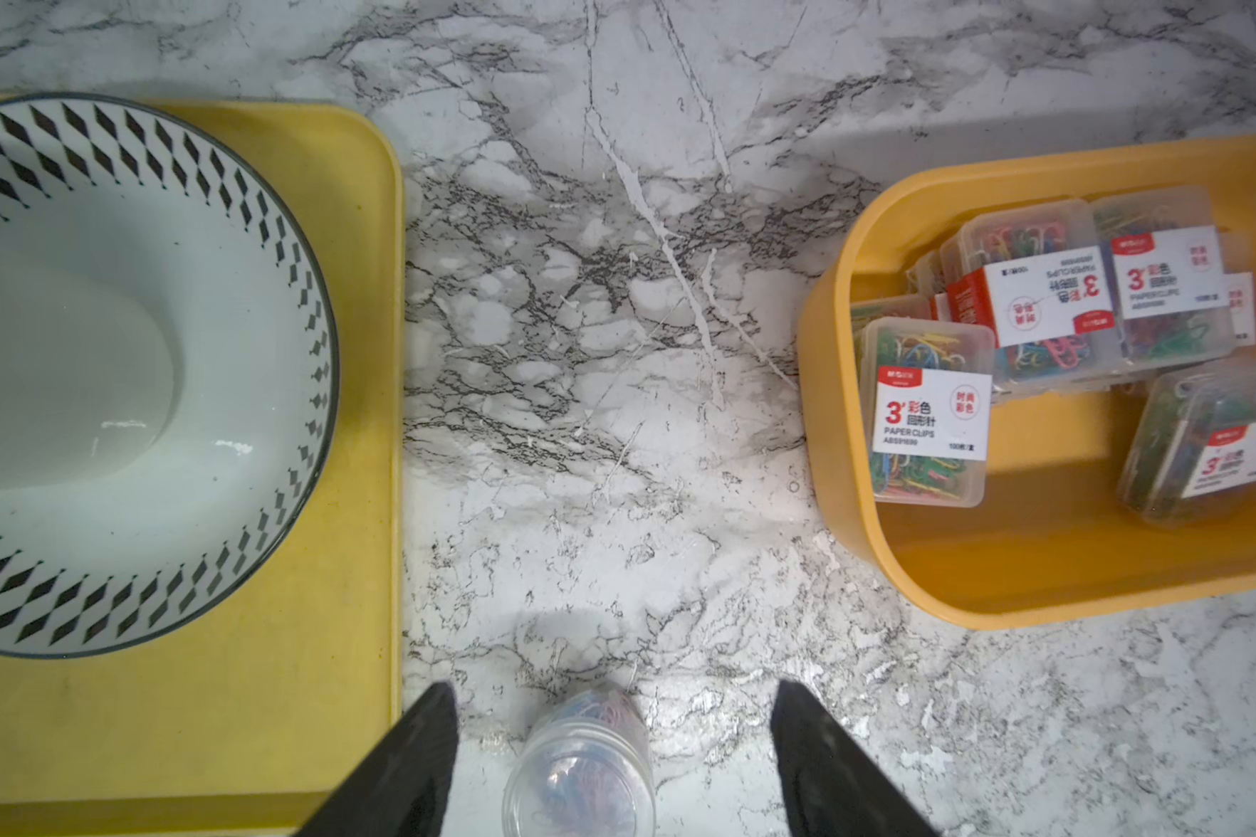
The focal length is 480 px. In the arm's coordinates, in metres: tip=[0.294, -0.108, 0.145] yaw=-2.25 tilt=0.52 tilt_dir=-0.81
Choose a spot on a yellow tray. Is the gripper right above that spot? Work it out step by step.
Yellow tray: pixel (205, 731)
Going straight down, the gripper lands at: (587, 562)
Error right in the picture ≈ -0.174 m
Error up in the picture ≈ -0.067 m
Picture right, in the arm's axes = (cos(yaw), sin(yaw)) = (cos(-2.25), sin(-2.25)) = (-0.628, -0.778)
Picture up, in the arm's axes = (-sin(yaw), cos(yaw)) = (0.778, -0.628)
Move = error right × picture right + error up × picture up = -0.174 × (-0.628, -0.778) + (-0.067) × (0.778, -0.628) = (0.057, 0.177) m
Target = tip + move = (0.294, -0.108) + (0.057, 0.177) = (0.351, 0.069) m
Distance to move = √(0.057² + 0.177²) = 0.186 m
Lined up (within 0.02 m)? 0.186 ≥ 0.02, so no
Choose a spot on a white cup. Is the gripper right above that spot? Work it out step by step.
White cup: pixel (48, 398)
Going straight down, the gripper lands at: (587, 562)
Error right in the picture ≈ -0.181 m
Error up in the picture ≈ 0.066 m
Picture right, in the arm's axes = (cos(yaw), sin(yaw)) = (cos(-2.25), sin(-2.25)) = (-0.628, -0.778)
Picture up, in the arm's axes = (-sin(yaw), cos(yaw)) = (0.778, -0.628)
Move = error right × picture right + error up × picture up = -0.181 × (-0.628, -0.778) + 0.066 × (0.778, -0.628) = (0.165, 0.099) m
Target = tip + move = (0.294, -0.108) + (0.165, 0.099) = (0.459, -0.009) m
Distance to move = √(0.165² + 0.099²) = 0.192 m
Lined up (within 0.02 m)? 0.192 ≥ 0.02, so no
